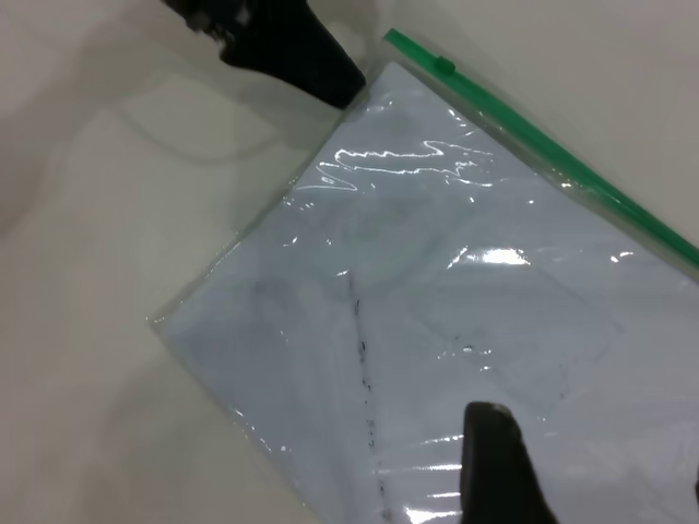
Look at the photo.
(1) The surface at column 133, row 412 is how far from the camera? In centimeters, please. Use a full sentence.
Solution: Looking through the camera, the surface at column 133, row 412 is about 38.4 centimeters away.
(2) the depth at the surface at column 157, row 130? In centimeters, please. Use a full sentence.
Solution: The range from the camera to the surface at column 157, row 130 is 45.1 centimeters.
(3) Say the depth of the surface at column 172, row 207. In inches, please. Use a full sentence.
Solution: The range from the camera to the surface at column 172, row 207 is 16.8 inches.
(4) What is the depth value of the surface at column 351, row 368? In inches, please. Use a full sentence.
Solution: Relative to the camera, the surface at column 351, row 368 sits at a depth of 14.0 inches.
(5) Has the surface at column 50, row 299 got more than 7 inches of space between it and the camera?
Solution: Yes.
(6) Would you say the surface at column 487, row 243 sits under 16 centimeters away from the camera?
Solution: No.
